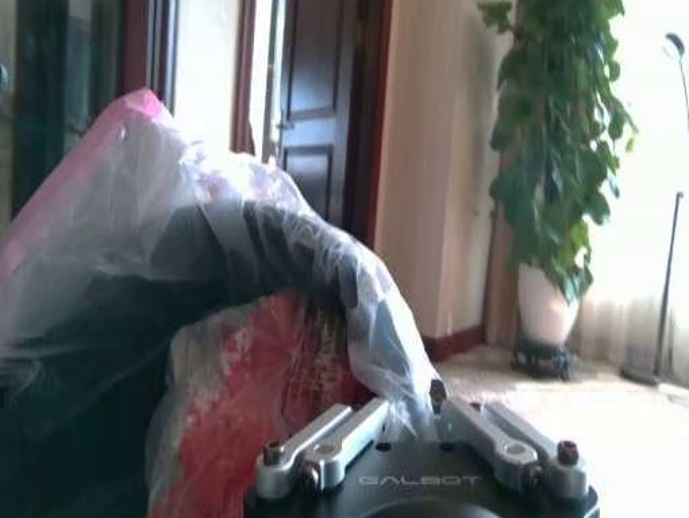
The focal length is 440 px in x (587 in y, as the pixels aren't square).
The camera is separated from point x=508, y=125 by 211 cm.
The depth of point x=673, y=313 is 233 cm.
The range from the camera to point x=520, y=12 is 212 cm.
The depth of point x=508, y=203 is 228 cm.
